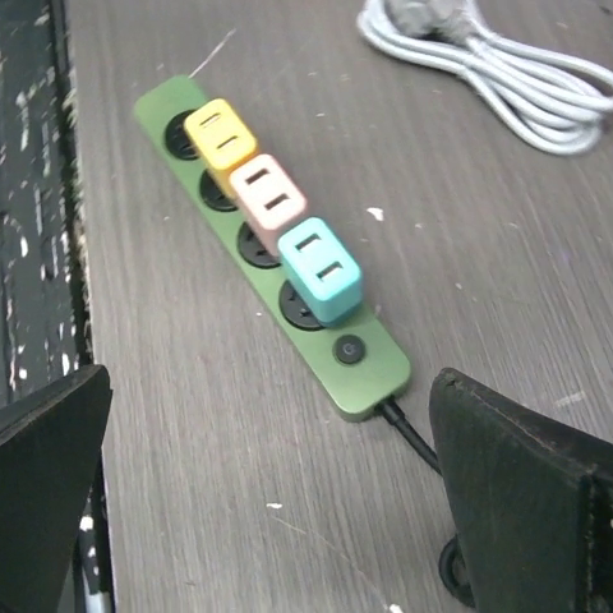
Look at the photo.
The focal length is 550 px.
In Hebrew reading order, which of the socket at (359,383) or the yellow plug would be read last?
The yellow plug
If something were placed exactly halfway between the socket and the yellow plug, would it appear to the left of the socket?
Yes
